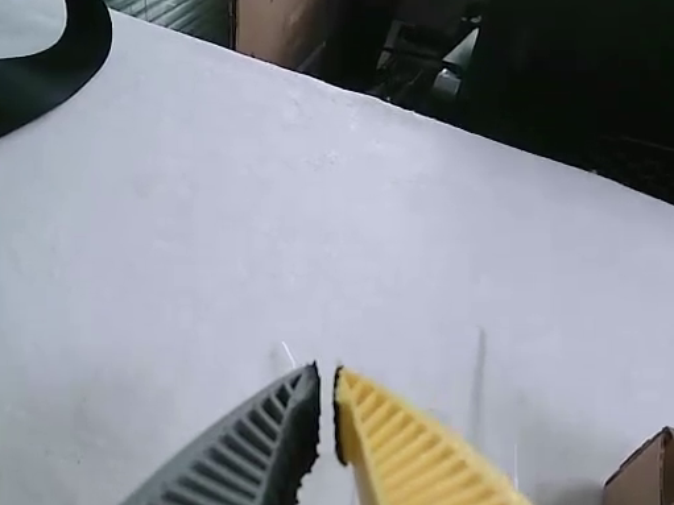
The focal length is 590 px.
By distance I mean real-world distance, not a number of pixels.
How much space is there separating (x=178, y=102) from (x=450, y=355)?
0.25 meters

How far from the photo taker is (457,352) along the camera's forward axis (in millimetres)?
302

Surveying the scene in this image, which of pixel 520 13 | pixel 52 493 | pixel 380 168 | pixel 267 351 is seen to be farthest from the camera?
pixel 520 13

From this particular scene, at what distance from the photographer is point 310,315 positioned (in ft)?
1.00

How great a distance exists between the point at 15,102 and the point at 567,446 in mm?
365

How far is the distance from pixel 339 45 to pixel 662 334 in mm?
1343

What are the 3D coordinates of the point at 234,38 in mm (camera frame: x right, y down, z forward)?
(-182, -380, 1078)

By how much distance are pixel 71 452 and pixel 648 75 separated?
593 millimetres

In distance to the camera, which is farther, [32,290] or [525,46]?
[525,46]

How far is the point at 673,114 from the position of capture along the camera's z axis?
0.60m

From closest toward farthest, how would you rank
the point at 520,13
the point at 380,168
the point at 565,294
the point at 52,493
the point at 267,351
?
the point at 52,493 → the point at 267,351 → the point at 565,294 → the point at 380,168 → the point at 520,13

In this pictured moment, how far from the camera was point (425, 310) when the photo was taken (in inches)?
12.53

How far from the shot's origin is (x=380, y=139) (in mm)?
423

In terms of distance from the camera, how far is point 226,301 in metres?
0.30

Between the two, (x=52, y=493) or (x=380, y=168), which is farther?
(x=380, y=168)

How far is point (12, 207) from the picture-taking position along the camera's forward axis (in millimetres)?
323

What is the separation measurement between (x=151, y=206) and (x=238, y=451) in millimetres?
263

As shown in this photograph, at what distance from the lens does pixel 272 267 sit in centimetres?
32.3

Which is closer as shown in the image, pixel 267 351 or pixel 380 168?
pixel 267 351

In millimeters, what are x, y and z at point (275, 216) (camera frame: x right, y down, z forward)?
(-36, -21, 351)

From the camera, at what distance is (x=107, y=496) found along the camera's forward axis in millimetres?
228

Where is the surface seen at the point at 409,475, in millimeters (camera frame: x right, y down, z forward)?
(12, 37, 98)

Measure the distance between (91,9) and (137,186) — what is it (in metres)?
0.18
